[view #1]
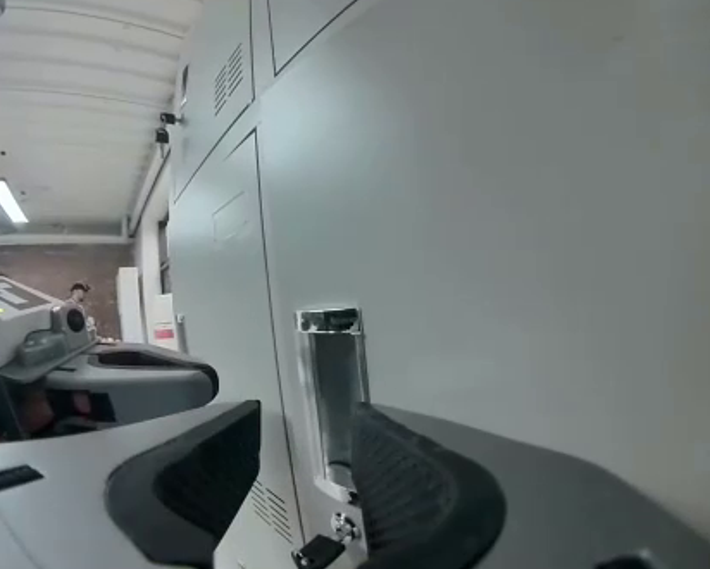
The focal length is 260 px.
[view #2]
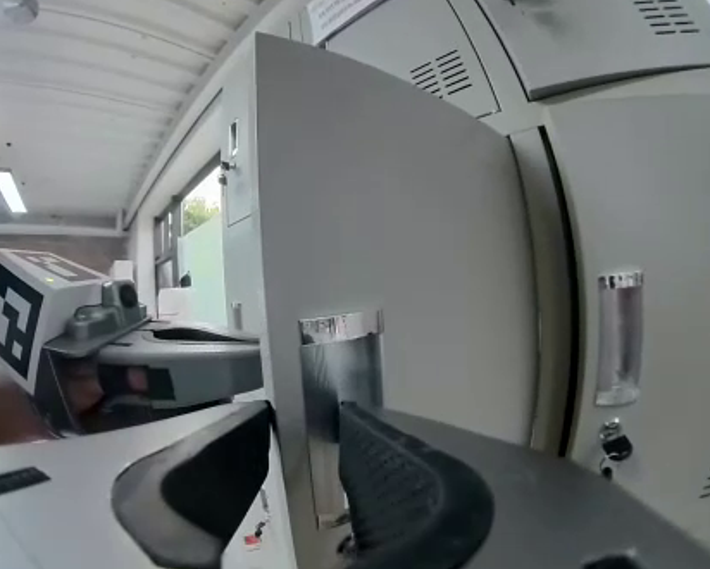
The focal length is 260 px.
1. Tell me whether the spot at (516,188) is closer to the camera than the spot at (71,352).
no
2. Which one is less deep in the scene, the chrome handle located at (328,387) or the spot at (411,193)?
chrome handle located at (328,387)
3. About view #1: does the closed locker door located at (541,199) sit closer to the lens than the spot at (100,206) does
yes
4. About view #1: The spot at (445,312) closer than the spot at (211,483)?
no
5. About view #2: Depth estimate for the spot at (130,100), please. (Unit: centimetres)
135.9
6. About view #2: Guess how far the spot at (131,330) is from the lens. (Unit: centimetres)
13.8
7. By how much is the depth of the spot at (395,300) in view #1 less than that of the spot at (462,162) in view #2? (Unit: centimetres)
3.7
